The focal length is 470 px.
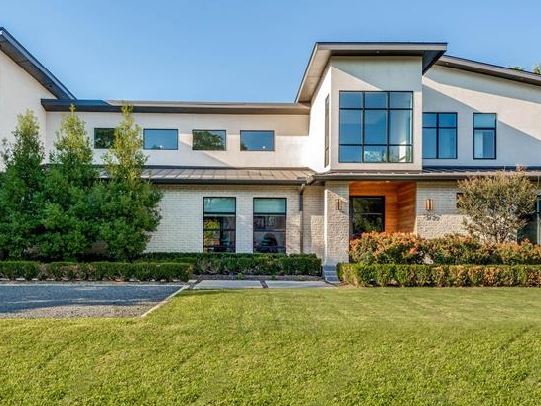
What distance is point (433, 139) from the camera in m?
19.1

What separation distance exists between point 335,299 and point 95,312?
14.6 feet

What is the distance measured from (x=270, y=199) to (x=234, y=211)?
1.41m

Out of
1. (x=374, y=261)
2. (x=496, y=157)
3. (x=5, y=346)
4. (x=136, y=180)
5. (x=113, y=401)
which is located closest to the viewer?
(x=113, y=401)

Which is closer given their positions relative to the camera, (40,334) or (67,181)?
(40,334)

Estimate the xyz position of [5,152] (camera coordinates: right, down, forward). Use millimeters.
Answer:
(-8964, -1686, 15529)

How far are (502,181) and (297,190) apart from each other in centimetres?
662

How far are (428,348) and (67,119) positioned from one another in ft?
45.8

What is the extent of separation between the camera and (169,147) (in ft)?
63.9

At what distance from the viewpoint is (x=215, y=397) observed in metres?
4.10

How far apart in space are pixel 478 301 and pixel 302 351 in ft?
18.5

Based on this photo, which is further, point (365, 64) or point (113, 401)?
point (365, 64)

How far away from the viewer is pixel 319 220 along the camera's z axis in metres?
17.3

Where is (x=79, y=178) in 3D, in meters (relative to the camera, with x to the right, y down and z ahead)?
(-5.96, -0.75, 14.40)

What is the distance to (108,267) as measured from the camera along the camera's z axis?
12783mm

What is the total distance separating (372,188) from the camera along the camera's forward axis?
1832 centimetres

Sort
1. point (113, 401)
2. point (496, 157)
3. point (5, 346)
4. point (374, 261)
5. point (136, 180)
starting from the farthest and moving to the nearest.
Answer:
point (496, 157) > point (136, 180) > point (374, 261) > point (5, 346) > point (113, 401)

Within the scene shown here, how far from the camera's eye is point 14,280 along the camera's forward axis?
12.6 m

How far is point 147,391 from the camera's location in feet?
13.5

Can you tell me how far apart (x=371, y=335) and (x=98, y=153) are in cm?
1580

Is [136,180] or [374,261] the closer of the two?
[374,261]

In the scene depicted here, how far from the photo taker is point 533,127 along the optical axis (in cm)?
1946

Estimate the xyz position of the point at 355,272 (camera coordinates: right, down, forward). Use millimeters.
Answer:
(2169, 1812, 12035)
